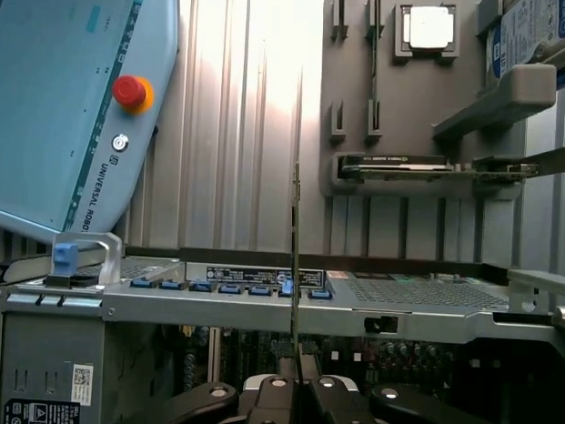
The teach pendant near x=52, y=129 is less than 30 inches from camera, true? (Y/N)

Y

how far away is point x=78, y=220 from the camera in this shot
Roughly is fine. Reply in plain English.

The camera sees point x=78, y=220 at a depth of 14 inches.

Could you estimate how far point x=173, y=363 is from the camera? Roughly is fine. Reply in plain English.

Point x=173, y=363 has a depth from the camera of 14 inches.

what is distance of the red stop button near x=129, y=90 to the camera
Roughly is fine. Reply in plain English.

The estimated depth of the red stop button near x=129, y=90 from the camera is 13 inches.

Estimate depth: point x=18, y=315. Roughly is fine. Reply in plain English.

In camera coordinates, point x=18, y=315 has a depth of 9 inches.

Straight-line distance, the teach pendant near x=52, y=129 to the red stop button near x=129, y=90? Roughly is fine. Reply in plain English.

A straight line from the teach pendant near x=52, y=129 to the red stop button near x=129, y=90 would be 4 inches long.

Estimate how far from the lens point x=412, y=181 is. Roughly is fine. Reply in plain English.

The scene depth at point x=412, y=181 is 15 inches.

